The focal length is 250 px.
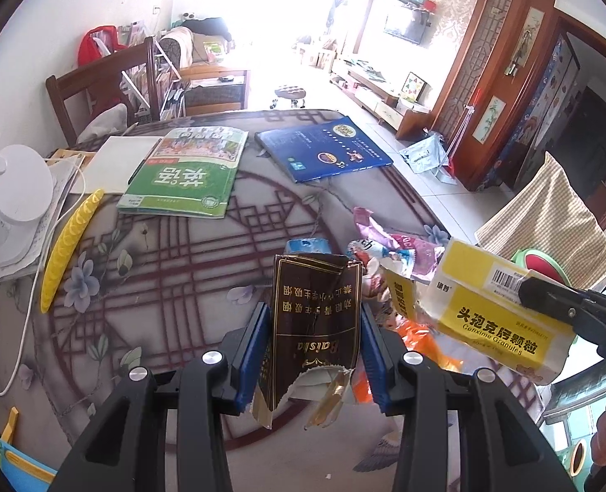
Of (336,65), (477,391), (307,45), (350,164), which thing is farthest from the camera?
(307,45)

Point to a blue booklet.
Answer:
(325, 147)

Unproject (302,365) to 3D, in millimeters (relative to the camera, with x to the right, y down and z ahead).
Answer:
(-1, 54, 107)

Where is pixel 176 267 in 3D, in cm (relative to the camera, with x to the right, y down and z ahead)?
(-16.1, 2.7, 29.3)

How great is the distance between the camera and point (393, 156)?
6.917 feet

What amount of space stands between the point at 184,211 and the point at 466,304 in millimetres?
352

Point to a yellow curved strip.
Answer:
(69, 246)

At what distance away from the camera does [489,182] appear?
205.0 centimetres

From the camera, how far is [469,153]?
1.923 metres

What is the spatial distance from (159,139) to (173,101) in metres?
0.963

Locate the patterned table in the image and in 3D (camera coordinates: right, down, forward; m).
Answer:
(168,267), at (-0.171, 0.027, 0.291)

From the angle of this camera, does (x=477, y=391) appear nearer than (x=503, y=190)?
Yes

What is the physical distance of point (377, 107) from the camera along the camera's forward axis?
8.140 feet

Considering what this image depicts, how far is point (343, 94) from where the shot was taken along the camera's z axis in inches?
118.33

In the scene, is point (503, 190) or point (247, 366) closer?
point (247, 366)

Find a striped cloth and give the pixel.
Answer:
(548, 217)

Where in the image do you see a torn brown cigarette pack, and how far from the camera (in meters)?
[312, 325], 0.115 meters

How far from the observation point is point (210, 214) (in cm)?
34.5

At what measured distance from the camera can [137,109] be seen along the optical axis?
74.5 centimetres

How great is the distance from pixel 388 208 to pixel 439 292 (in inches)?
11.82

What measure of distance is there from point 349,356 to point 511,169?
125.94 inches

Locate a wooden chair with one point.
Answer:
[102, 81]

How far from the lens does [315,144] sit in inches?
19.86
